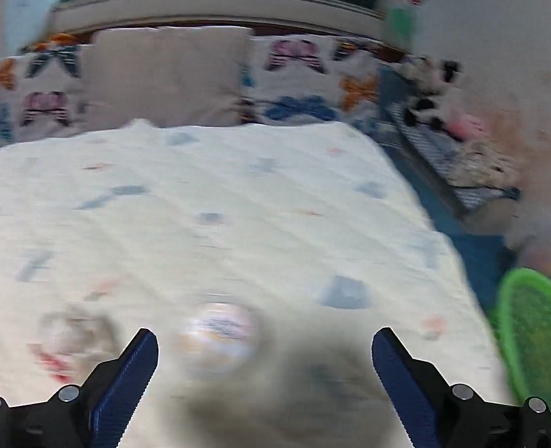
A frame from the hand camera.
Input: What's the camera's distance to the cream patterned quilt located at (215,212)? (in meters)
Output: 0.324 meters
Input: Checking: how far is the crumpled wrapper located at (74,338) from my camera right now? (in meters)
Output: 0.191 meters
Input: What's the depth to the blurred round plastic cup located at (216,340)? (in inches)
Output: 8.5 inches
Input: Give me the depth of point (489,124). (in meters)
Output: 0.957 meters
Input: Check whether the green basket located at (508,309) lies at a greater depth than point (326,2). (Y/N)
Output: N
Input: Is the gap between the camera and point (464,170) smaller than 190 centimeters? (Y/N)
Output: Y
